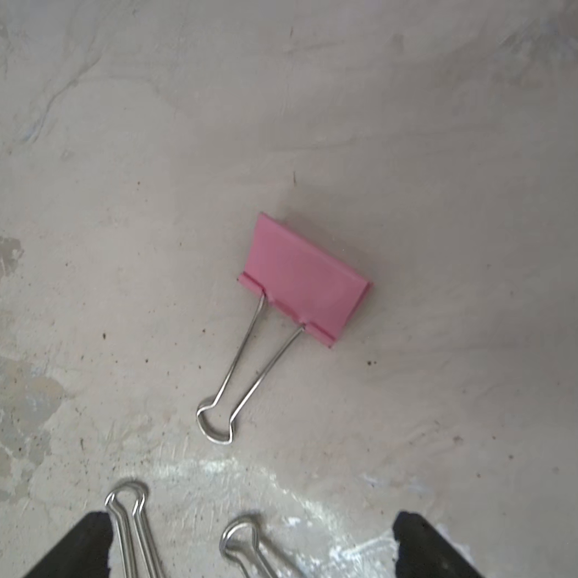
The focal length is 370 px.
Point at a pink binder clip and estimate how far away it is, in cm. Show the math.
Pixel: (297, 278)
Opposite edges: (202, 432), (317, 247)
Apparent span = √((317 - 202)² + (432 - 247)²) = 218 px
Real span ≈ 9.7 cm
Depth = focal length · real span / apparent span = 370 · 9.7 / 218 = 16.5 cm
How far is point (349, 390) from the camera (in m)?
0.16
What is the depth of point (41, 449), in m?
0.21
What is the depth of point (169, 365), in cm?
18.7
